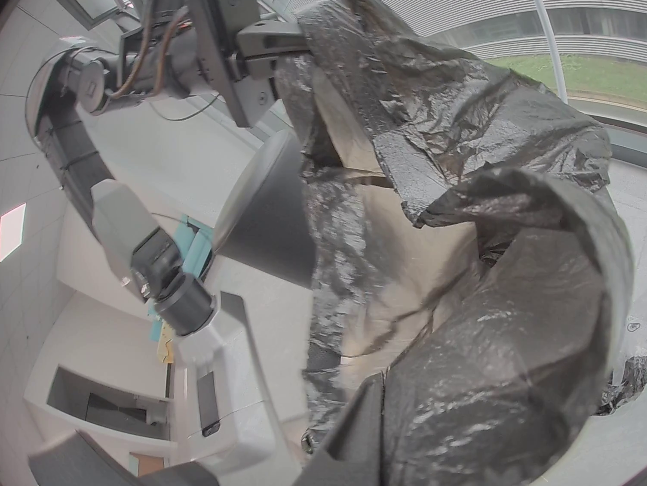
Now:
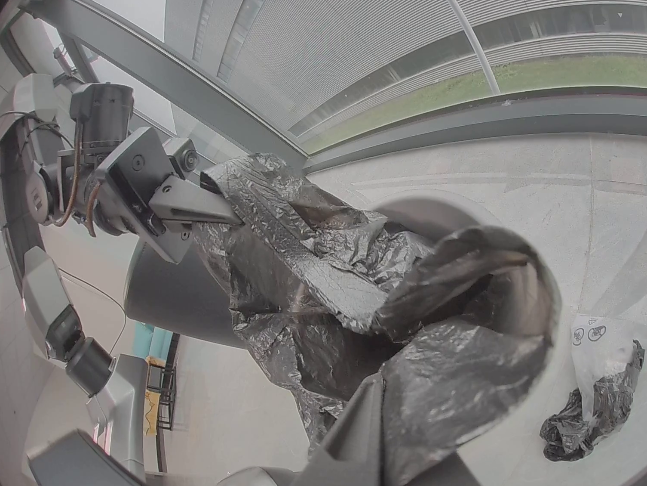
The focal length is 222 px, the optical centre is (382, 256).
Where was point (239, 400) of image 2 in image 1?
[284, 340]
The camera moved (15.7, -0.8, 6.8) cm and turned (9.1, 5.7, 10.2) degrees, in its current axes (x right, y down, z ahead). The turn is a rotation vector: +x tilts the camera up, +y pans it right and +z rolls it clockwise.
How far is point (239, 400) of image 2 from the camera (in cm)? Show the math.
Match in image 1: (284, 340)
Lens distortion: too large to triangulate
Depth ~ 72.7 cm
